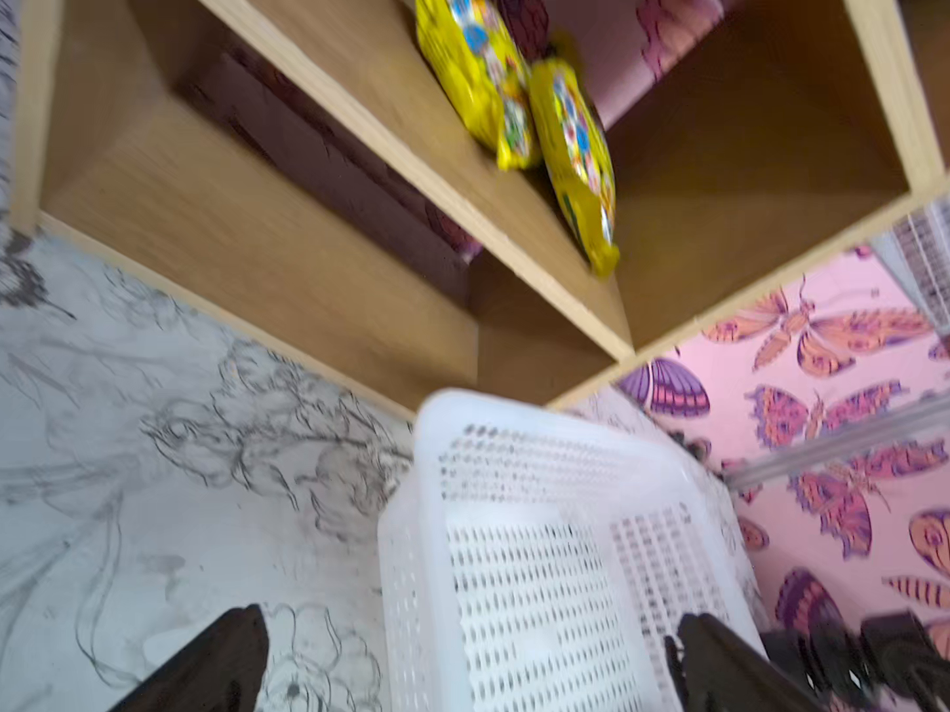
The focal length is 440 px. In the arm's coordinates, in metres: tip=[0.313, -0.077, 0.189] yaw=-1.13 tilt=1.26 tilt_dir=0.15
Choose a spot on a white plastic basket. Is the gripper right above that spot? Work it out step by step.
White plastic basket: pixel (552, 542)
Where the gripper would land: (203, 703)
Gap right in the image ~ 0.250 m
Gap up in the image ~ 0.129 m
Image right, in the arm's axes = (cos(yaw), sin(yaw)) = (cos(-1.13), sin(-1.13)) = (0.427, -0.904)
Image up, in the arm's axes = (-sin(yaw), cos(yaw)) = (0.904, 0.427)
Move = gap right * image right + gap up * image up = 0.250 * (0.427, -0.904) + 0.129 * (0.904, 0.427) = (0.223, -0.171) m
Target = tip + move = (0.313, -0.077) + (0.223, -0.171) = (0.536, -0.248) m
Length of the move = sqrt(0.223**2 + (-0.171)**2) = 0.281 m
Lined up (within 0.02 m)? 0.281 >= 0.02, so no
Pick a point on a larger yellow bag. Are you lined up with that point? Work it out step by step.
Larger yellow bag: pixel (473, 56)
Where the gripper would land: (203, 703)
Gap right in the image ~ -0.017 m (measured in the arm's xy plane; from this camera angle, the point appears right of the landing spot)
Gap up in the image ~ 0.254 m
Image right, in the arm's axes = (cos(yaw), sin(yaw)) = (cos(-1.13), sin(-1.13)) = (0.427, -0.904)
Image up, in the arm's axes = (-sin(yaw), cos(yaw)) = (0.904, 0.427)
Move = gap right * image right + gap up * image up = -0.017 * (0.427, -0.904) + 0.254 * (0.904, 0.427) = (0.222, 0.124) m
Target = tip + move = (0.313, -0.077) + (0.222, 0.124) = (0.535, 0.047) m
Length of the move = sqrt(0.222**2 + 0.124**2) = 0.254 m
Lined up (within 0.02 m)? 0.254 >= 0.02, so no
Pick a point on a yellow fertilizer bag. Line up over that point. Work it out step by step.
Yellow fertilizer bag: pixel (569, 132)
Where the gripper would land: (203, 703)
Gap right in the image ~ 0.039 m
Gap up in the image ~ 0.231 m
Image right, in the arm's axes = (cos(yaw), sin(yaw)) = (cos(-1.13), sin(-1.13)) = (0.427, -0.904)
Image up, in the arm's axes = (-sin(yaw), cos(yaw)) = (0.904, 0.427)
Move = gap right * image right + gap up * image up = 0.039 * (0.427, -0.904) + 0.231 * (0.904, 0.427) = (0.225, 0.063) m
Target = tip + move = (0.313, -0.077) + (0.225, 0.063) = (0.538, -0.014) m
Length of the move = sqrt(0.225**2 + 0.063**2) = 0.234 m
Lined up to begin with (within 0.02 m)? 0.234 >= 0.02, so no
